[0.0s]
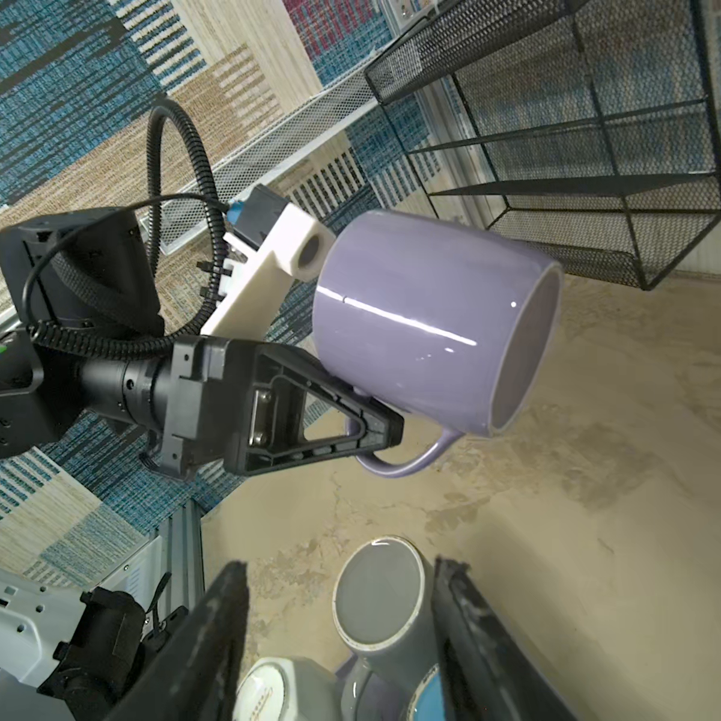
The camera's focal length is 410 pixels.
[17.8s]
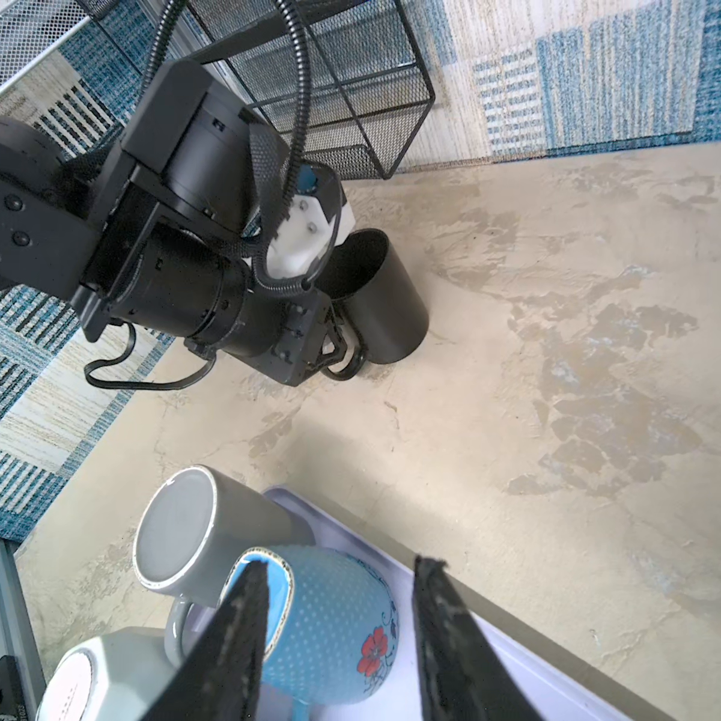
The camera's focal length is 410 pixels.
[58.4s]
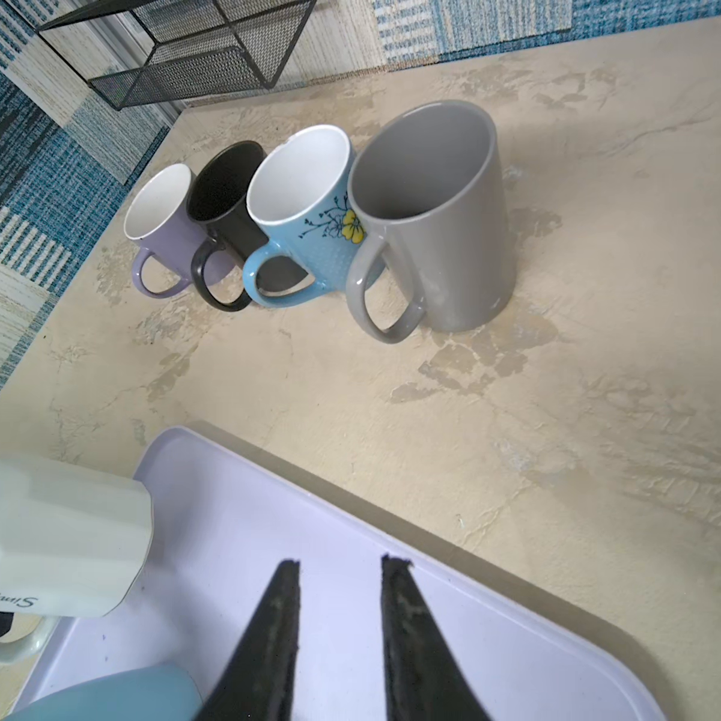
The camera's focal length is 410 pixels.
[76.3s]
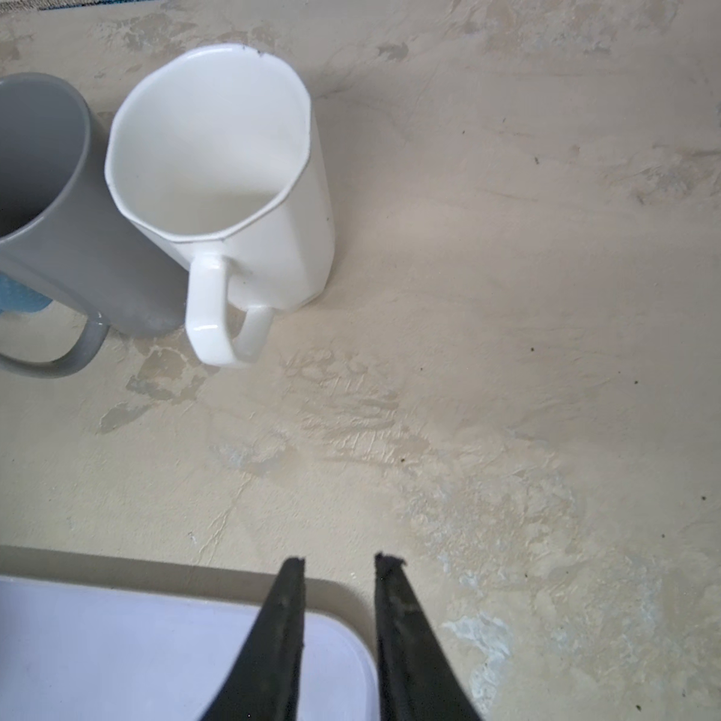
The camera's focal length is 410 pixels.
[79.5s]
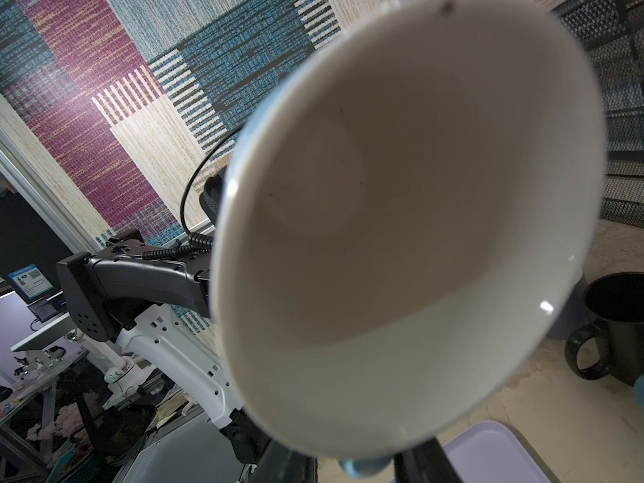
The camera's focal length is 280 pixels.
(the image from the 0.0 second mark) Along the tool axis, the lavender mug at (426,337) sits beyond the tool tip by 8.5 cm.
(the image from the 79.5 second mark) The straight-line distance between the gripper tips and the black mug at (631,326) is 34.4 cm.
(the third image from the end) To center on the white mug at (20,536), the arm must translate left.
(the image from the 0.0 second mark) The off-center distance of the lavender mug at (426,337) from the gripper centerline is 3.6 cm right.
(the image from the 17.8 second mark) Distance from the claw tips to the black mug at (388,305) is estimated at 28.0 cm.
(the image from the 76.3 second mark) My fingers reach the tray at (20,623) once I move 17.8 cm left, 14.1 cm down and 8.0 cm forward.
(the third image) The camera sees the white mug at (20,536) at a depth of 22.1 cm.
